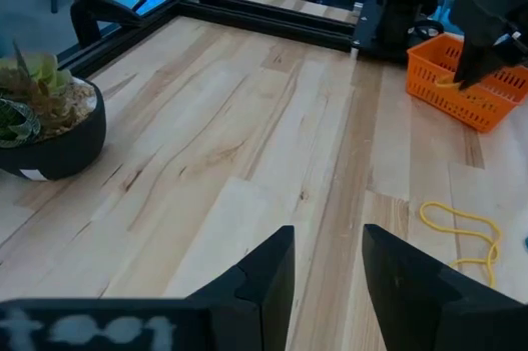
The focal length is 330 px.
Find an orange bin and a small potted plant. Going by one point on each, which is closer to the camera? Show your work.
Orange bin: pixel (479, 105), depth ≈ 39.6 cm
Small potted plant: pixel (43, 121), depth ≈ 24.1 cm
Depths: 24.1 < 39.6
Closer: small potted plant
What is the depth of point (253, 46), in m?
0.510
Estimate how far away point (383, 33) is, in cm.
50.7
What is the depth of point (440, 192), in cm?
33.5
